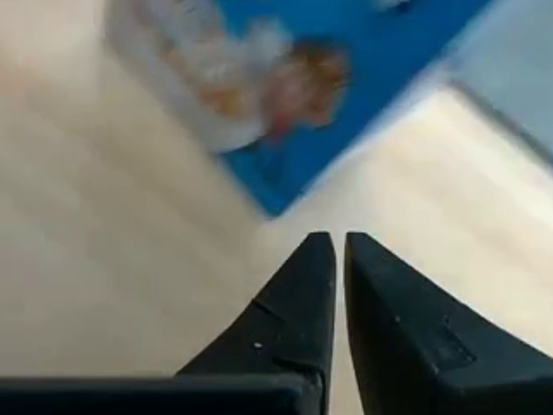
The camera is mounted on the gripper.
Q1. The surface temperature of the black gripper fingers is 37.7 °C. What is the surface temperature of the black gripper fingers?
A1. 37.7 °C

Q2. Is the surface at (240,100) more in the foreground than the spot at pixel (317,16)?
A2. nope

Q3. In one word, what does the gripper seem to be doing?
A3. Moving

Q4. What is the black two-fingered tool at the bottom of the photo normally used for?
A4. It is used for gripping and picking up objects.

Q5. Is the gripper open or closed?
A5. The gripper looks almost fully closed, with just a narrow gap between its fingertips.

